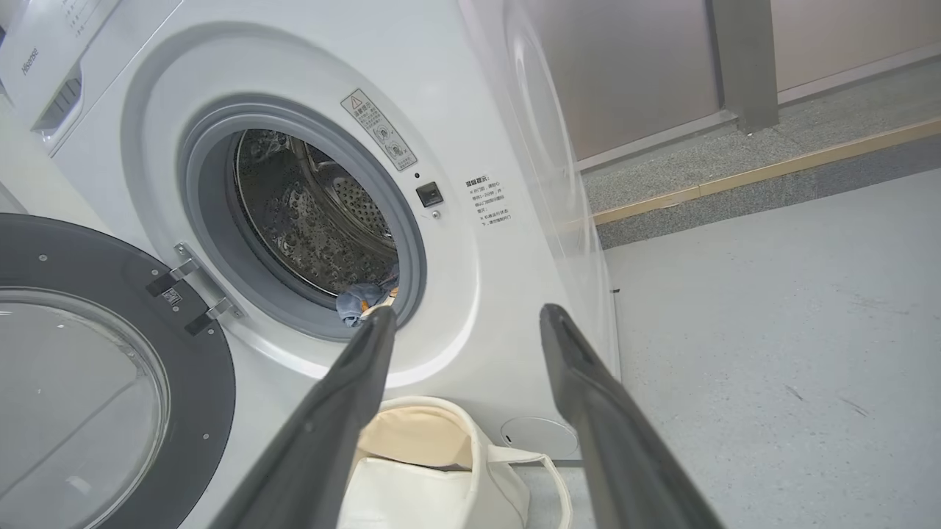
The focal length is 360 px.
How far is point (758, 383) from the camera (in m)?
0.555
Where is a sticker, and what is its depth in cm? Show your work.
Pixel: (361, 107)
Opposite edges: (350, 95), (411, 165)
Apparent span = √((411 − 350)² + (165 − 95)²) = 93 px
Real span ≈ 8.3 cm
Depth = focal length × real span / apparent span = 360 × 8.3 / 93 = 32.1 cm
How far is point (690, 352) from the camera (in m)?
0.644
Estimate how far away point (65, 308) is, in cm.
39.6
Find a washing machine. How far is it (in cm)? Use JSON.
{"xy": [390, 129], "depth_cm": 34.0}
